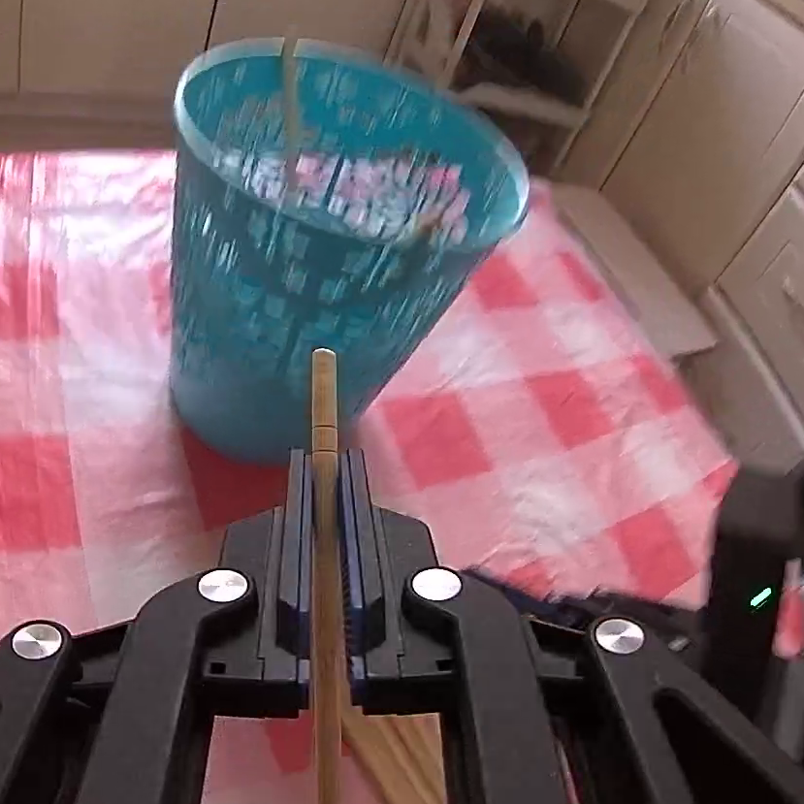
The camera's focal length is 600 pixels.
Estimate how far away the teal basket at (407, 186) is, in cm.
27.4
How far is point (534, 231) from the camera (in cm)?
50.6
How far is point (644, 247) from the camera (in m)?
0.935
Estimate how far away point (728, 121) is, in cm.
80.8
